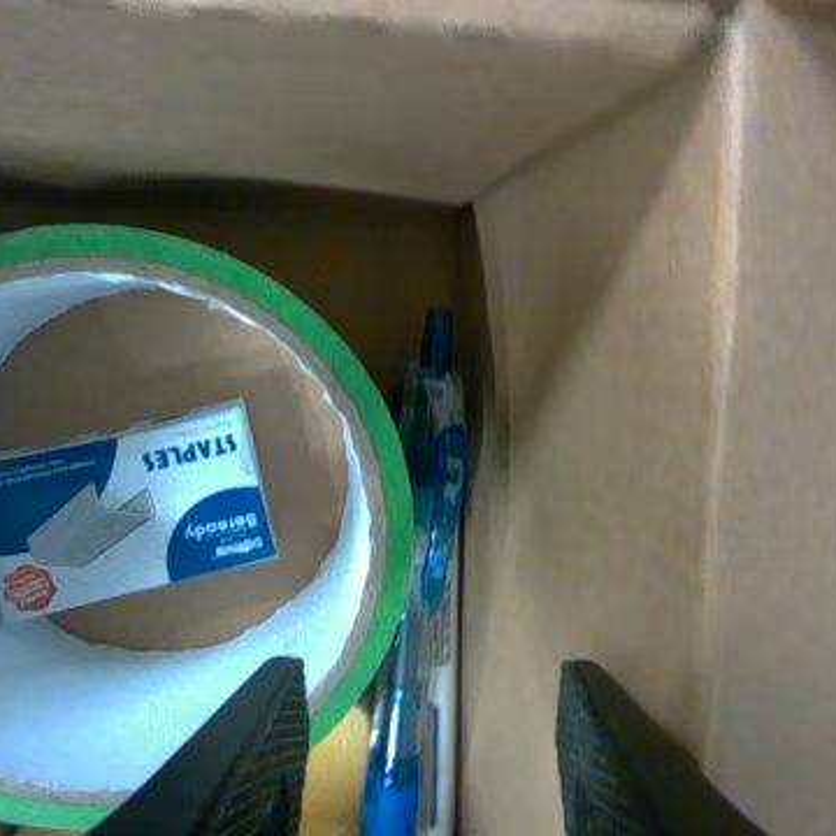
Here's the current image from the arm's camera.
- how much left or right till im lined up with the green tape roll at (10, 251)
Roughly is fine. Say it as you would aloud.
- Fifty-eight millimetres to the left
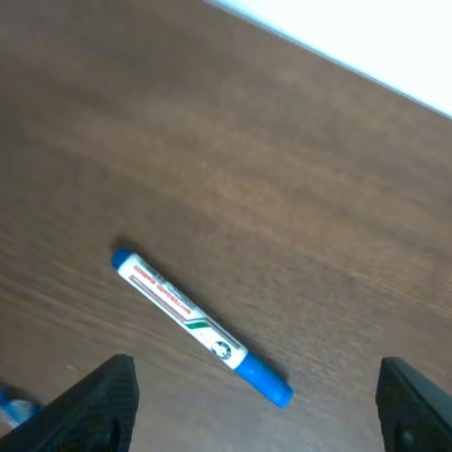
- how much left or right till im lined up with the blue pen at (132, 268)
Roughly is fine. Say it as you would aloud.
- Seventy-eight millimetres to the left
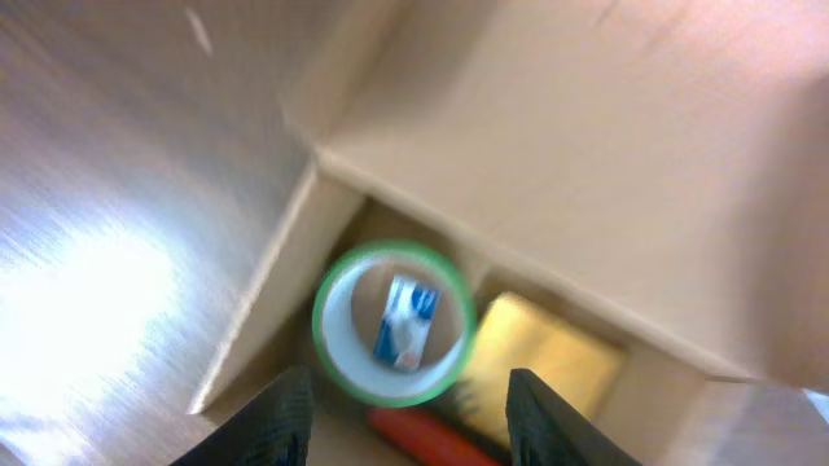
- how much left or right till im lined up with the green tape roll at (390, 388)
Roughly is fine. Say it as you would aloud.
- Twelve millimetres to the left
